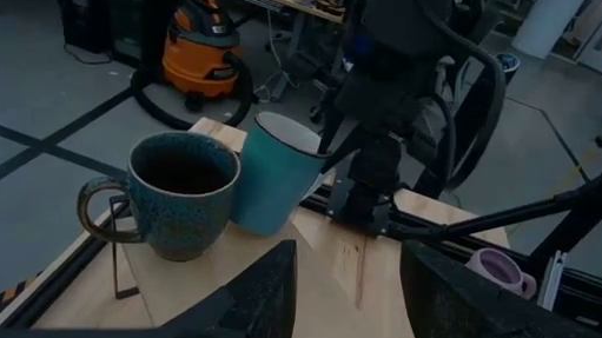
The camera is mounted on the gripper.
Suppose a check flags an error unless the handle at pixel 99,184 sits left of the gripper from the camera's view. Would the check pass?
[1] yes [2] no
[1]
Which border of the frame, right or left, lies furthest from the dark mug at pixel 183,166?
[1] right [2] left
[1]
